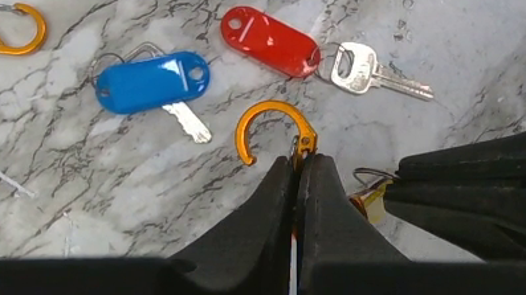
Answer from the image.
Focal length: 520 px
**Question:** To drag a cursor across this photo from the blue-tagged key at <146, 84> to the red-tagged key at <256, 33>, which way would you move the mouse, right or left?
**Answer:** right

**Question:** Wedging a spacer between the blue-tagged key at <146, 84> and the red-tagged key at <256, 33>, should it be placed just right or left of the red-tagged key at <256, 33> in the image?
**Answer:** left

